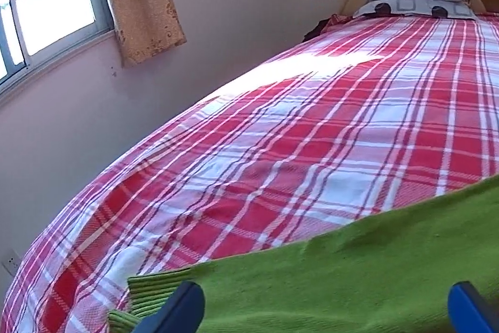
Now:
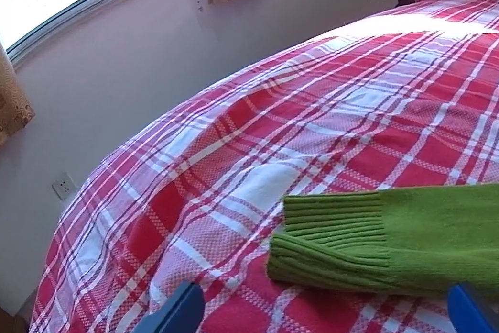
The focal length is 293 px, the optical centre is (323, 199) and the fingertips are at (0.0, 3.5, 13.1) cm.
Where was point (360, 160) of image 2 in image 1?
[191, 236]
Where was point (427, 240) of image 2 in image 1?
[217, 307]
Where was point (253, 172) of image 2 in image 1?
[119, 256]
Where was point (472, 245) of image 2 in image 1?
[256, 308]
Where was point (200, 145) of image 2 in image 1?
[85, 234]
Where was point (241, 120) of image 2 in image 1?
[118, 206]
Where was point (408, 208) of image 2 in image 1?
[212, 279]
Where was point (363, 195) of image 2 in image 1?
[180, 271]
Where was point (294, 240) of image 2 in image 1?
[122, 314]
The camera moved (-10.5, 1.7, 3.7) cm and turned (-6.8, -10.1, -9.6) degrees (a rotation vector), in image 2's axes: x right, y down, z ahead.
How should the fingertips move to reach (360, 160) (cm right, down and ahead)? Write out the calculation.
Match in image 1: (191, 236)
Lens distortion: too large to triangulate
Depth by eye ~ 22.6 cm
Right of the camera = (x - centre x) * depth / focal length = (360 - 323) * 22.6 / 293 = 2.9 cm
Down from the camera = (y - centre y) * depth / focal length = (160 - 199) * 22.6 / 293 = -3.0 cm
Offset = (right, down, depth) - fingertips = (2.9, -3.0, 22.6) - (0.0, 3.5, 13.1) = (2.9, -6.5, 9.5) cm
Is that point where the fingertips would close? no
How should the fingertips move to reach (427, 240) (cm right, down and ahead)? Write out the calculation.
Match in image 1: (217, 307)
Lens distortion: too large to triangulate
Depth by eye ~ 15.8 cm
Right of the camera ~ 5.9 cm
Down from the camera ~ 2.3 cm
Offset = (right, down, depth) - fingertips = (5.9, 2.3, 15.8) - (0.0, 3.5, 13.1) = (5.9, -1.2, 2.7) cm
Is that point where the fingertips would close? no
